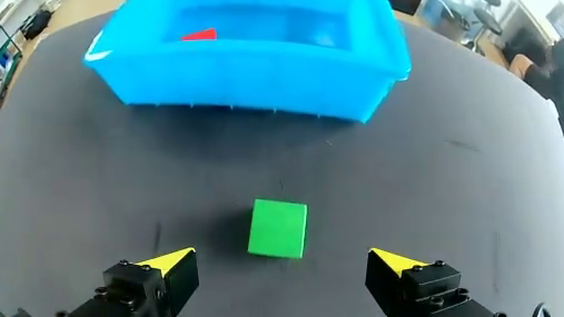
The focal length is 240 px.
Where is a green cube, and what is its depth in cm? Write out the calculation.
Location: (278, 220)
Endpoints: (274, 255), (281, 201)
Size in pixels = sqrt((281 - 274)**2 + (255 - 201)**2) = 54 px
Physical size ~ 3.1 cm
Distance from the camera = focal length * physical size / size in pixels = 240 * 3.1 / 54 = 13.8 cm
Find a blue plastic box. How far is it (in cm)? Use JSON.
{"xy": [328, 3], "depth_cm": 21.5}
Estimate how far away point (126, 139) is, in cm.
16.7
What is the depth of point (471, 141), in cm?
18.9
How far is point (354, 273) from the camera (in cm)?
14.6
